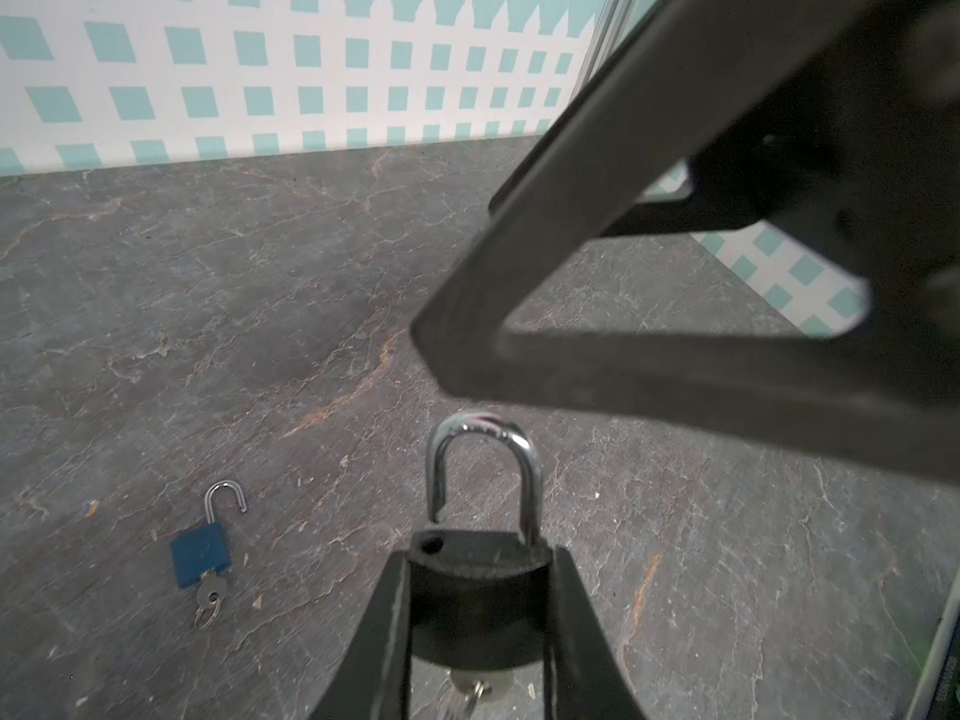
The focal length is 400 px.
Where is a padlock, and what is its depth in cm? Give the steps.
Pixel: (479, 573)
Edge pixels: (414, 534), (550, 548)
Size in pixels = sqrt((550 - 414)^2 + (548 - 534)^2) = 137 px
True size ≈ 3.1 cm
Depth = focal length * true size / size in pixels = 400 * 3.1 / 137 = 9.1 cm
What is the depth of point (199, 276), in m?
0.350
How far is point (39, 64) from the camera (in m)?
0.360
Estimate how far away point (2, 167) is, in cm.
39.1
